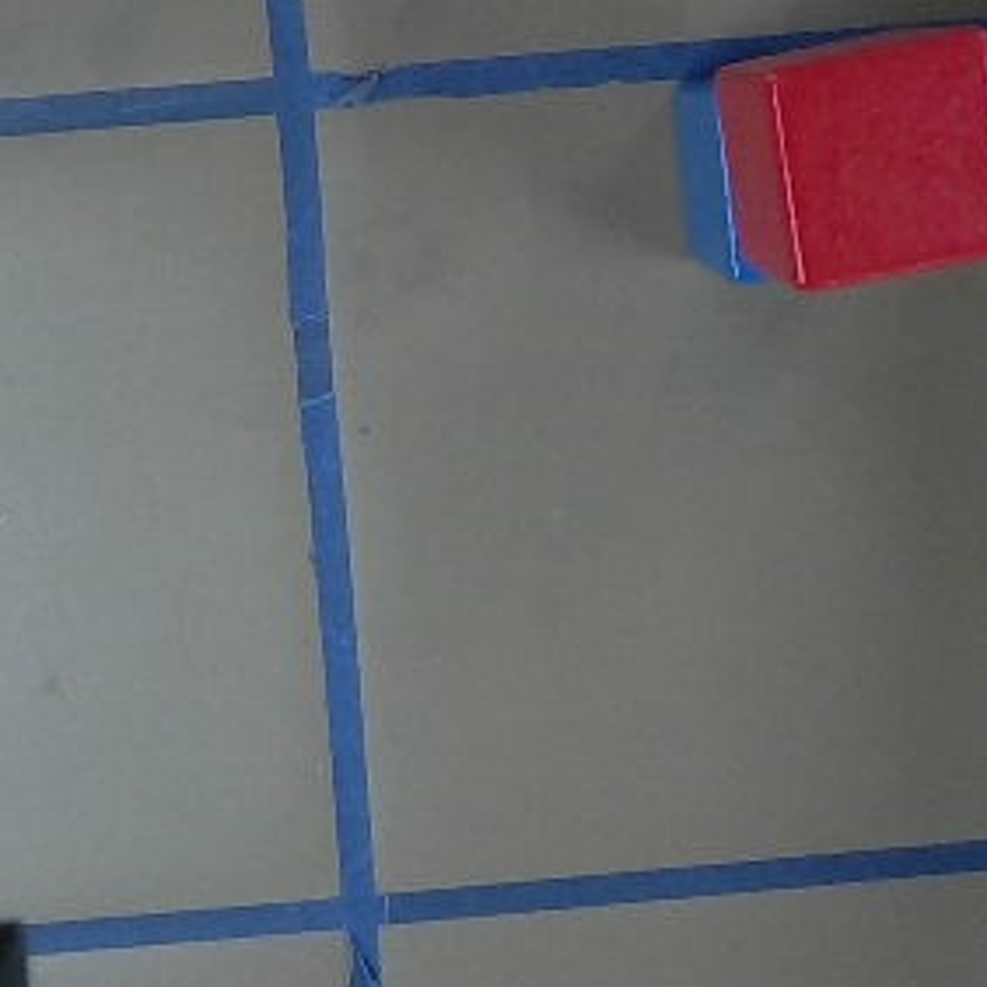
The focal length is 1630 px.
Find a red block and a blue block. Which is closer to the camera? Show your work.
Red block: at (862, 145), depth ~ 35.3 cm
Blue block: at (708, 204), depth ~ 41.5 cm
Comparison: 35.3 < 41.5
Closer: red block
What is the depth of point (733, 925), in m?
0.488
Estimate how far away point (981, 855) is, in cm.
48.7
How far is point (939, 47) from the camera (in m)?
0.352
